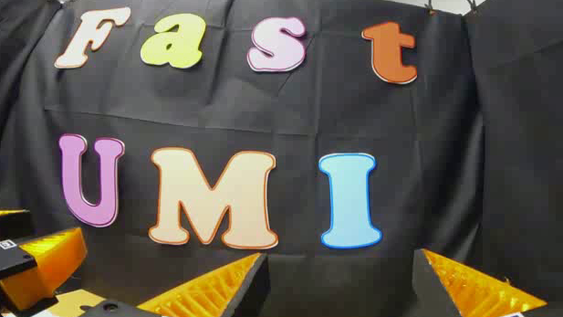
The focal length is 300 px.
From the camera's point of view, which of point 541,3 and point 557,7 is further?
point 541,3

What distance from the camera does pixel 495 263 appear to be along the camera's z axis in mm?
683

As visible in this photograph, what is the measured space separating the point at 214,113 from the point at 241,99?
0.098 m

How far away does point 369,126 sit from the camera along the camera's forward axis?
0.861 meters

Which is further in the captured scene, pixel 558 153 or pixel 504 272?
pixel 504 272

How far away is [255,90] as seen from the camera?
0.905 m

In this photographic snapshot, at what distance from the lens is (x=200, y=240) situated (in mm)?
780

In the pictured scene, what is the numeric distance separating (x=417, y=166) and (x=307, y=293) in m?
0.542

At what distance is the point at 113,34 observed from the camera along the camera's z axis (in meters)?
0.934

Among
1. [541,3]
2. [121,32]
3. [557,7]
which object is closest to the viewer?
[557,7]

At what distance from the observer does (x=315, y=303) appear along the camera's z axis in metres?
0.753

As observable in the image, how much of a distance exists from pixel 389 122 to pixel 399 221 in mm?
348

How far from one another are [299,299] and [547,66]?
1.038m

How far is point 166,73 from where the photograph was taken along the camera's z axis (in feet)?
2.953

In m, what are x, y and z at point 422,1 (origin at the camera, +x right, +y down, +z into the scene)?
(0.973, -1.287, 1.645)

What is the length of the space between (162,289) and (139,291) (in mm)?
95

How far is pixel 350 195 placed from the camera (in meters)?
0.812

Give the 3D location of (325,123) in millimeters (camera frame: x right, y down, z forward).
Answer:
(132, -119, 873)

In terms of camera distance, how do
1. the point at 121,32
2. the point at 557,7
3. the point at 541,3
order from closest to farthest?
the point at 557,7 < the point at 541,3 < the point at 121,32

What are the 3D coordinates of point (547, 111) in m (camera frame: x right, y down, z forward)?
(0.706, -0.122, 0.536)

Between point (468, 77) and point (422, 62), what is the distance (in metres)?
0.193

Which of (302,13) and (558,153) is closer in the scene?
(558,153)

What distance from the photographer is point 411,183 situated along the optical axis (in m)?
0.811
